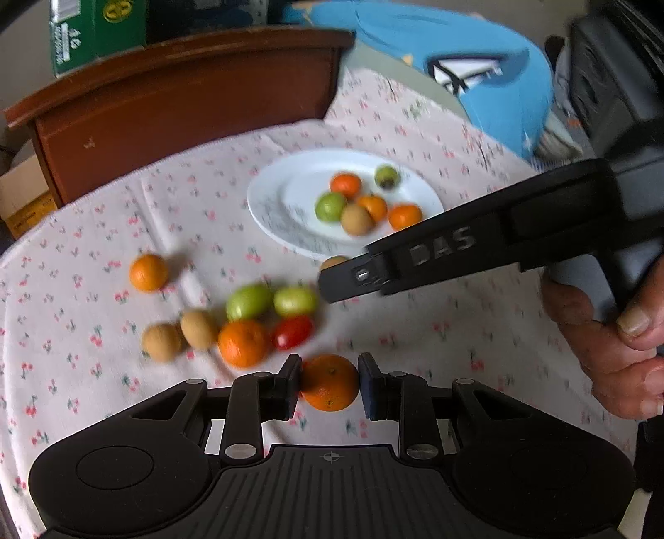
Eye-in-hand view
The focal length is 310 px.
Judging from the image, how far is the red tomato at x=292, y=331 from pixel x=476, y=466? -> about 6.2 inches
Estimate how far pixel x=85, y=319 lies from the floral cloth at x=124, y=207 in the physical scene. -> about 6.0 inches
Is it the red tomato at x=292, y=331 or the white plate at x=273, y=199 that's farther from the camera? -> the white plate
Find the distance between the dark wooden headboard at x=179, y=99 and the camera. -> about 11.9 inches
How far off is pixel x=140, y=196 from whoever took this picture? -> about 11.9 inches
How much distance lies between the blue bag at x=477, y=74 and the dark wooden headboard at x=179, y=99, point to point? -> about 14.3 inches
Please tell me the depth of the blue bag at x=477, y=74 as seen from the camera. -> about 10.6 inches
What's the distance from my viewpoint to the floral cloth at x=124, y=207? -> about 11.4 inches
